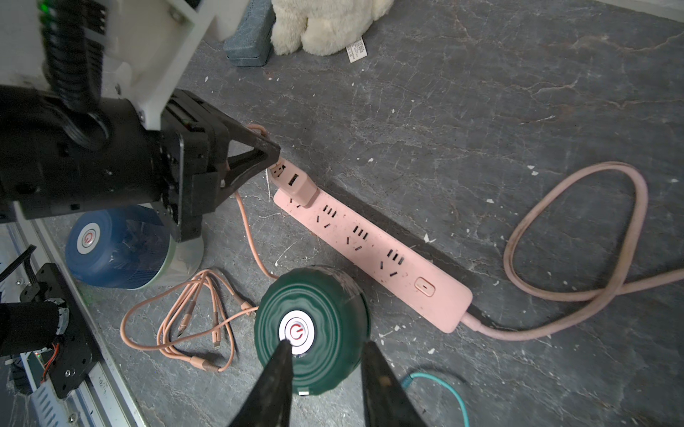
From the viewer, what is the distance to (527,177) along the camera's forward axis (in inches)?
9.96

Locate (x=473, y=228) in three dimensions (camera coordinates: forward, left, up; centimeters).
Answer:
(25.3, -15.3, -1.4)

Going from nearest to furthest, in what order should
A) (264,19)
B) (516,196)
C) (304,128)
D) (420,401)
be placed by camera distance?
(420,401) < (516,196) < (304,128) < (264,19)

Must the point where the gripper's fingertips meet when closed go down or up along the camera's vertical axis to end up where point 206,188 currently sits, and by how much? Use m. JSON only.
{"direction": "up", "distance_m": 0.064}

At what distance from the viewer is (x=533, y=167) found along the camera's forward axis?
0.25 m

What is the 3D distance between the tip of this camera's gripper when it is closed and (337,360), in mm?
71

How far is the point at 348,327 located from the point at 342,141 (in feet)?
0.73

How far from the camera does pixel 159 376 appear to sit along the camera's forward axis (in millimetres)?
300

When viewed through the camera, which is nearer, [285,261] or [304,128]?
[285,261]

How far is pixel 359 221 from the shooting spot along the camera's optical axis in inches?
10.12

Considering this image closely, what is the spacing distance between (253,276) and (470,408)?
256 mm

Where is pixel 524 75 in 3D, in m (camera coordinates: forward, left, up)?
(0.280, -0.228, 0.151)

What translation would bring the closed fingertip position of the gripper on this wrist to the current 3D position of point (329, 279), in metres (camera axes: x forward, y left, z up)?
(0.079, 0.001, 0.006)

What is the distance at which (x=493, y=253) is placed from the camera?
0.798 feet

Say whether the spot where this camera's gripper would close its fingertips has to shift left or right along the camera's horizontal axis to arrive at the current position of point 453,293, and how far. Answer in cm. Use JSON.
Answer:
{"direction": "right", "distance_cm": 11.3}

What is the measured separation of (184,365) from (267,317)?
21.3cm

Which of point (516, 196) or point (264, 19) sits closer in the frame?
point (516, 196)

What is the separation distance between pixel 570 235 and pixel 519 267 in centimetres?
5.5

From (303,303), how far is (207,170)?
0.10 m

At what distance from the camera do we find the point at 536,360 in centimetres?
21.5

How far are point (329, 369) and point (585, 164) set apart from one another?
308 mm

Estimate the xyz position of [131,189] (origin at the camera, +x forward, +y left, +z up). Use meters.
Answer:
(0.129, 0.106, 0.012)

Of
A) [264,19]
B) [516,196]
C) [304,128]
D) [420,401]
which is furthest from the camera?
[264,19]

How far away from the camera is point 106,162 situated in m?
0.12

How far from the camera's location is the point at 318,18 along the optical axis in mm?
305

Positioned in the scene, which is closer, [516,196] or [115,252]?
[115,252]

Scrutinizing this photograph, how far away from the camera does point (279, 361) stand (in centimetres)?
7.5
